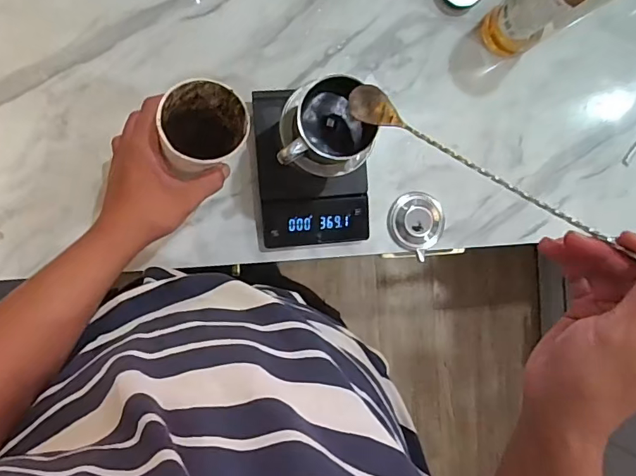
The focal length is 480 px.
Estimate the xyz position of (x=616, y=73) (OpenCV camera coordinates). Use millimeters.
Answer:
(403, -224, 667)

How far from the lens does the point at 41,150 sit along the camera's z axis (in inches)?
20.40

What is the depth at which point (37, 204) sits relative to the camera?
0.520 meters

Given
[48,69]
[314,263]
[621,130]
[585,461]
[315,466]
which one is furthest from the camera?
[314,263]

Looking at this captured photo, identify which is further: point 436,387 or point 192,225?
point 436,387

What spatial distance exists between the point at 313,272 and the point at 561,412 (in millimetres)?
1116

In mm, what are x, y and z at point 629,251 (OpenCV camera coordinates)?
(192, 8, 305)

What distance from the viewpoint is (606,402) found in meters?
0.291

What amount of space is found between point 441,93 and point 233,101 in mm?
303

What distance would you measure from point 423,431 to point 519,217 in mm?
1111

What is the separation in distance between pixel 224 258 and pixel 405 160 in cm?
25.7

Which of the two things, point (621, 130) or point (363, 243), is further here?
point (621, 130)

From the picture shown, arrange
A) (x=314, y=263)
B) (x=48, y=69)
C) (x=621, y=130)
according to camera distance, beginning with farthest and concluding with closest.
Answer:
(x=314, y=263)
(x=621, y=130)
(x=48, y=69)

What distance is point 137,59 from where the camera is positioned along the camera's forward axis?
0.540 meters

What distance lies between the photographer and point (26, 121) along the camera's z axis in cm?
51.6

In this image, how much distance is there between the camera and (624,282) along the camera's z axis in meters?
0.312

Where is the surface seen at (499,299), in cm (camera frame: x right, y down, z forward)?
(55.9, 19.4, 150.8)

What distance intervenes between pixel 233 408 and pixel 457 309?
4.540 ft

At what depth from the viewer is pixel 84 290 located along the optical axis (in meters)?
0.380

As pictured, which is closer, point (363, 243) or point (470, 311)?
point (363, 243)

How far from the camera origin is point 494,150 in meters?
0.627

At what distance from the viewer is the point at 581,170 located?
657 mm

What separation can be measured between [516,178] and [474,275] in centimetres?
94.4
